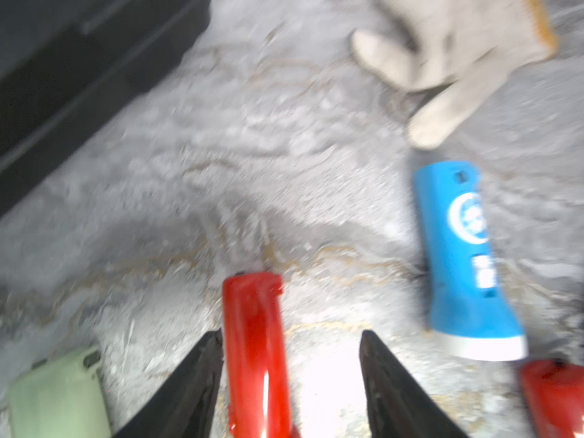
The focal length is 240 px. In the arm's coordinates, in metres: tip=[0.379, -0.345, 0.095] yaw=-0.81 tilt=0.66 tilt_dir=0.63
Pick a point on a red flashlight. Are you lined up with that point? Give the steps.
Red flashlight: at (253, 342)
Going straight down, the gripper lands at: (283, 314)
Offset right in the image ≈ -0.017 m
Offset up in the image ≈ -0.012 m
Image right, in the arm's axes = (cos(yaw), sin(yaw)) = (cos(-0.81), sin(-0.81)) = (0.689, -0.724)
Image up, in the arm's axes = (-sin(yaw), cos(yaw)) = (0.724, 0.689)
Move = offset right × image right + offset up × image up = -0.017 × (0.689, -0.724) + (-0.012) × (0.724, 0.689) = (-0.020, 0.004) m
New position = tip + move = (0.379, -0.345) + (-0.020, 0.004) = (0.359, -0.341) m
Distance to move = √((-0.020)² + 0.004²) = 0.02040 m
Lined up (within 0.02 m)? 0.02040 ≥ 0.02, so no
